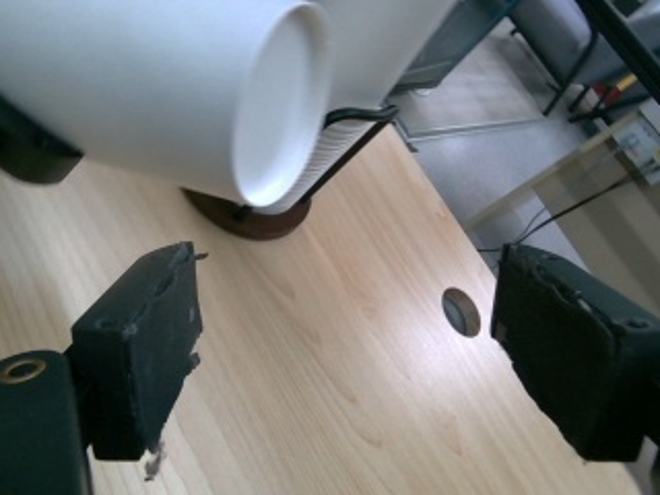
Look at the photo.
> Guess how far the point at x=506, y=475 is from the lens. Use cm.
36.1 centimetres
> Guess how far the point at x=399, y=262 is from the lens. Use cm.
40.9 centimetres
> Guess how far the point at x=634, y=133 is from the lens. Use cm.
125.3 centimetres
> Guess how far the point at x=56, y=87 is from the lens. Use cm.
10.8 centimetres
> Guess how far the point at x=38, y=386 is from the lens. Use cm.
5.6 centimetres
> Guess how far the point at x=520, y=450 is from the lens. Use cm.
38.4 centimetres
